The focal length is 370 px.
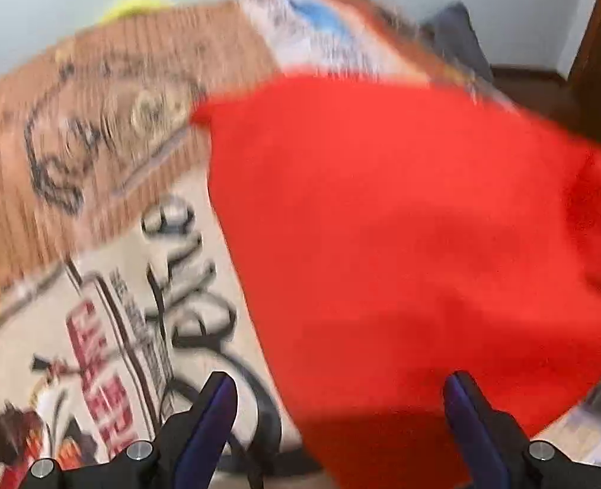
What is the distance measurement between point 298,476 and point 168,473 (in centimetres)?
9.5

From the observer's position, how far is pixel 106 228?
32.5 centimetres

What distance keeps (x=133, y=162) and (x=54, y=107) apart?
0.396 ft

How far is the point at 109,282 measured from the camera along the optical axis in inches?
11.75

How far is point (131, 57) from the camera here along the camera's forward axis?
0.381 m

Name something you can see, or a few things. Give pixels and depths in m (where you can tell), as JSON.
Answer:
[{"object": "folded red garment", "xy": [418, 259]}, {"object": "printed bedspread", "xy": [115, 330], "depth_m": 0.269}]

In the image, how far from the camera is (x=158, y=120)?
1.197 ft

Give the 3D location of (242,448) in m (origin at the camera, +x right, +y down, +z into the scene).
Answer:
(-0.029, 0.093, 0.149)

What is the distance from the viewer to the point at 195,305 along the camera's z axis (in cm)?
22.9

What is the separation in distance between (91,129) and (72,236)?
11.3cm

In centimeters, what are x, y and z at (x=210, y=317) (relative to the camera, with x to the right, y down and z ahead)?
(-5.5, 4.2, 21.1)

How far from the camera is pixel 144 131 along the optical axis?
35.8 cm

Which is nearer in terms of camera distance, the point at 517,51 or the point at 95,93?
the point at 95,93

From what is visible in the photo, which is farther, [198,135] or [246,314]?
[198,135]

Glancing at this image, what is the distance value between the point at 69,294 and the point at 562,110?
1.954 m

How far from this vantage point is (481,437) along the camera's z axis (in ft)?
0.226

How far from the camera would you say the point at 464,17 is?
1067mm
